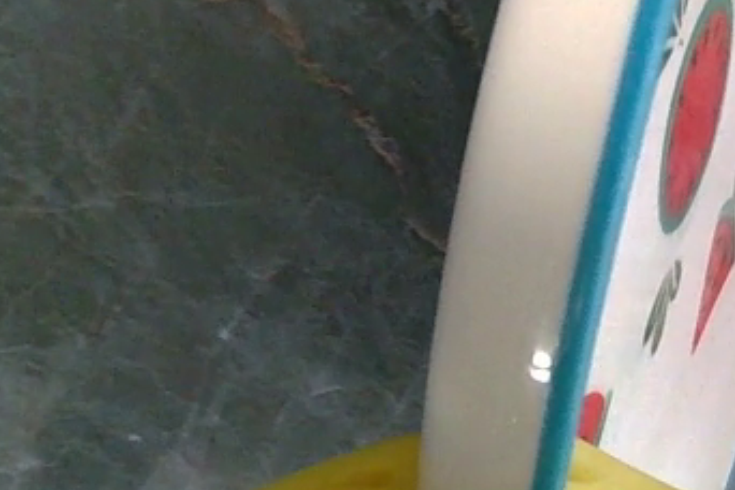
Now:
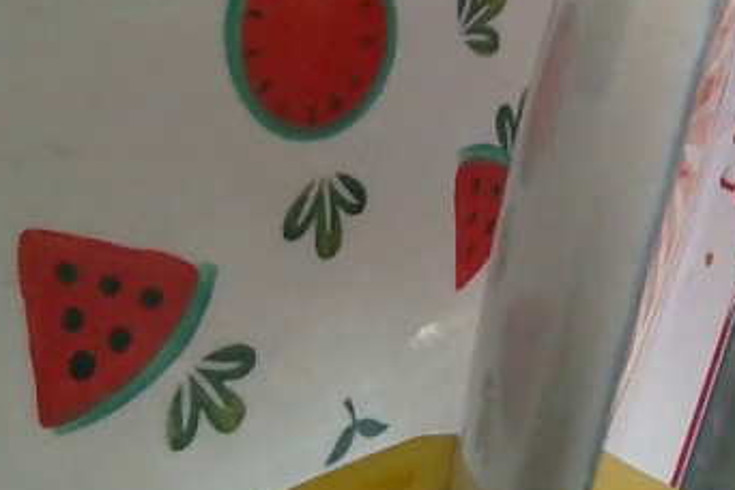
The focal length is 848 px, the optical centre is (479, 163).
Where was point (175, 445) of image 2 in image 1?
out of view
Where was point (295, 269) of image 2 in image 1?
hidden
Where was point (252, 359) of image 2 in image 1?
hidden
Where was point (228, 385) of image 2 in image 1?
hidden
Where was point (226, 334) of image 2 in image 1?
hidden
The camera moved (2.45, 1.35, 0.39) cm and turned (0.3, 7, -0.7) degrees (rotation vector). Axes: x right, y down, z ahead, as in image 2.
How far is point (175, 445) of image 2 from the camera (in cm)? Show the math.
Match in image 1: out of view, so can't triangulate
Depth ≈ 15.2 cm
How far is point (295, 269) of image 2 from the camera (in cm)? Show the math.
Match in image 1: hidden, so can't triangulate
Depth ≈ 16.7 cm
